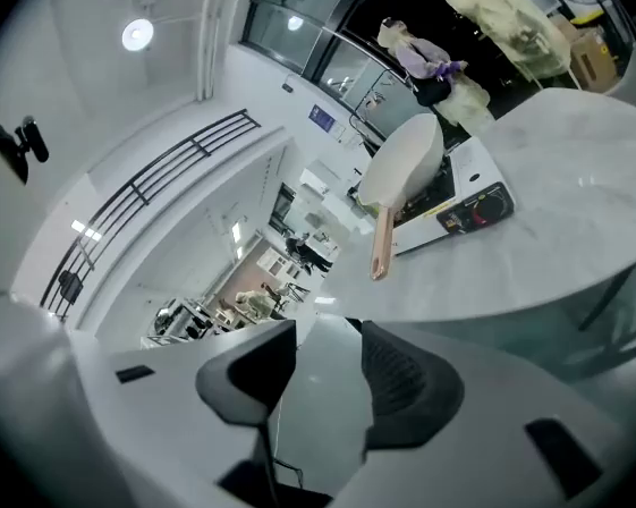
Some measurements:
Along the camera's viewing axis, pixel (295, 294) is 487 cm out.
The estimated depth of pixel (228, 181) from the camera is 257 cm.
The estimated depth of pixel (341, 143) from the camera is 263 cm.
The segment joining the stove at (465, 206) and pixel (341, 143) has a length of 303 cm.
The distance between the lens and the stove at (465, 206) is 24 cm.
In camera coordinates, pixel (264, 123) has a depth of 301 cm.
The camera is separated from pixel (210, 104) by 267 cm.
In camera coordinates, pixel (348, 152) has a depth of 270 cm.
